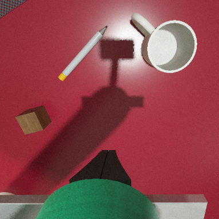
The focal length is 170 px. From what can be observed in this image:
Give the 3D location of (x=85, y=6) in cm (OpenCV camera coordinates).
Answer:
(-4.1, -17.5, 28.5)

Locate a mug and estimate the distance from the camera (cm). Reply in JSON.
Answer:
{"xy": [166, 44], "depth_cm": 29.0}

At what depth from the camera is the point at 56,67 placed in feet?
1.069

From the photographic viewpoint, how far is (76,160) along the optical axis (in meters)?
0.400

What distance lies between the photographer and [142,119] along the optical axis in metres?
0.349

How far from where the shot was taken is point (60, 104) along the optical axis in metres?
0.352

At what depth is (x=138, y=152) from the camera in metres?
0.379

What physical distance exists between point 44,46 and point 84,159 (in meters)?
0.254

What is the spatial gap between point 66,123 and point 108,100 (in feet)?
0.351

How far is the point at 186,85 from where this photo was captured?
316mm

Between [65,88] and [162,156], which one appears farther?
[162,156]

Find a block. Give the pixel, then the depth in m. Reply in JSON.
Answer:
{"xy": [33, 120], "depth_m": 0.326}

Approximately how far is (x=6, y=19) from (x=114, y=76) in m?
0.211

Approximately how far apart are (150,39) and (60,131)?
268 millimetres

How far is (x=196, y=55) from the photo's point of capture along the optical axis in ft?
0.967

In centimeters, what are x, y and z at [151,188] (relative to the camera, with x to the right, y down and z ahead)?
(10.8, 20.1, 41.3)

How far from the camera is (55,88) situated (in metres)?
0.341

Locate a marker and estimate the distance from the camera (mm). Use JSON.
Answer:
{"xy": [82, 53], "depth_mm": 301}

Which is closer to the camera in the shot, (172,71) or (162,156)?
(172,71)
